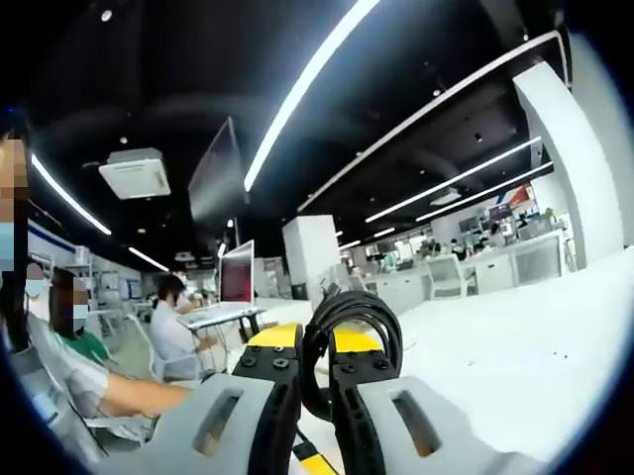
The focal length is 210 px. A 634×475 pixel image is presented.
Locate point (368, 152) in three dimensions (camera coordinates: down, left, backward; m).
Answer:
(-1.277, -0.805, -2.979)

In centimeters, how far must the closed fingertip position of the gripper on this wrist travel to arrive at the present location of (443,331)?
60.5

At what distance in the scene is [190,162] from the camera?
2493mm

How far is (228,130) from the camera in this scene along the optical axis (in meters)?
0.68

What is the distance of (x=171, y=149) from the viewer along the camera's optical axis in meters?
2.14

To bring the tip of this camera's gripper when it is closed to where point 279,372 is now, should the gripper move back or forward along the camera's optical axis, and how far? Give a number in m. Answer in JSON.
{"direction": "back", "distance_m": 0.061}

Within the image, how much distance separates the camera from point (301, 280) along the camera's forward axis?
427.1 cm

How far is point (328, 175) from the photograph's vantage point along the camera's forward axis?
142.16 inches

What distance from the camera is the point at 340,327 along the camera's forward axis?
0.11 m

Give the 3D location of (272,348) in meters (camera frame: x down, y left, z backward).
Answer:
(0.052, 0.019, -0.083)

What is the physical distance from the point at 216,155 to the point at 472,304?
123.9cm

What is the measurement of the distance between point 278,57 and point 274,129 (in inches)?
33.94

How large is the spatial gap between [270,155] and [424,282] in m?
2.69

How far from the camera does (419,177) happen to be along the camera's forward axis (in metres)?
3.85

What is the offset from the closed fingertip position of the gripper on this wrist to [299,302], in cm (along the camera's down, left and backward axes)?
(68.8, 19.1, -209.9)

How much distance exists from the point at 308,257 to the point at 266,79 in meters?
3.33

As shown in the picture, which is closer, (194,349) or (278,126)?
(194,349)

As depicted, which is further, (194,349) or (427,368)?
(194,349)

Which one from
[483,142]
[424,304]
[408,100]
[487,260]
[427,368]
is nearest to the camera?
[427,368]

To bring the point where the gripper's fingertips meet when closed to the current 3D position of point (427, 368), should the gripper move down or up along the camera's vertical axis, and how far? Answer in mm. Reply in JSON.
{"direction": "down", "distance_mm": 248}

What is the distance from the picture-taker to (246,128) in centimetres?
223.1

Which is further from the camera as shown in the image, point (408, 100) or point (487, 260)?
point (408, 100)

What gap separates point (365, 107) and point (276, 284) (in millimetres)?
4560

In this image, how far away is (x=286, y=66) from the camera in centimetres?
153.2

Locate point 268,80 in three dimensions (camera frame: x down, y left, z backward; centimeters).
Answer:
(-158.2, 47.9, -166.1)

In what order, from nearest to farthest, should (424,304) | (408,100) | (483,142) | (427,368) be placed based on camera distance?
(427,368), (424,304), (408,100), (483,142)

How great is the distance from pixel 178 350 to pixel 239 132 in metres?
2.42
